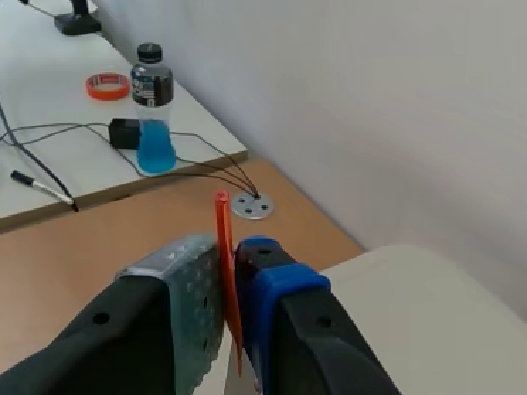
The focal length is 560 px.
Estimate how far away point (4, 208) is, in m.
0.888
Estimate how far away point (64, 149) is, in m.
1.026
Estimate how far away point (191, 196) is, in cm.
98.0
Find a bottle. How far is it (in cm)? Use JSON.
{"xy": [153, 79], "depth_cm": 88.4}
